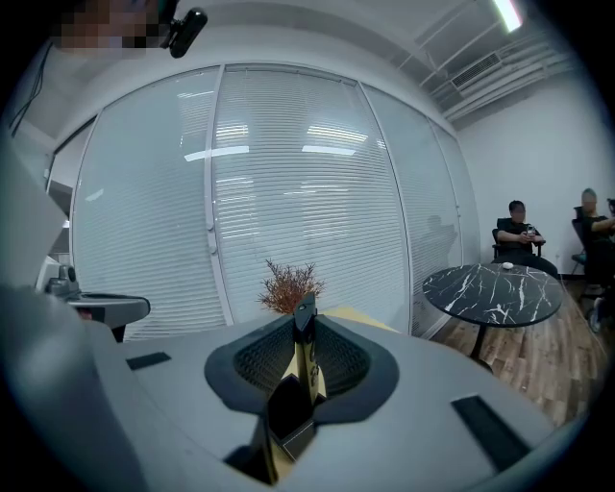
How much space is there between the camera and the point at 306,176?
0.680m

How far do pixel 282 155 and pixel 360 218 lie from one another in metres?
0.529

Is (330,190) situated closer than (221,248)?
No

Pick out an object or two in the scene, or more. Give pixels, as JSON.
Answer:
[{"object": "upright slim black remote control", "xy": [304, 314]}]

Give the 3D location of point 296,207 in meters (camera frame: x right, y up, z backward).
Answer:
(-0.053, 0.174, -0.663)

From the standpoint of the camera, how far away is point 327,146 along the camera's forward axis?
720 millimetres

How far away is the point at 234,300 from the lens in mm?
570

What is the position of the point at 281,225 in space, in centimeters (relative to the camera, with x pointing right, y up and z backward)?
(-12.0, 8.5, -64.0)

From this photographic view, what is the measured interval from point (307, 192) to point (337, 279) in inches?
17.93

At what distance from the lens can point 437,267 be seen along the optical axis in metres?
0.974

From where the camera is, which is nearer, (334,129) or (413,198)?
(334,129)

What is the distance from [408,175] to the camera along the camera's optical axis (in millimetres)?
892

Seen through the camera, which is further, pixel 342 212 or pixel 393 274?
pixel 393 274

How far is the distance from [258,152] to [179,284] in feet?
2.347

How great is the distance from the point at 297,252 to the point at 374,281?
0.482 m

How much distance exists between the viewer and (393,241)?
83.0 centimetres

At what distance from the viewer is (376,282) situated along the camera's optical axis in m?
0.785

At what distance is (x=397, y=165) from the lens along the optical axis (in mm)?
860
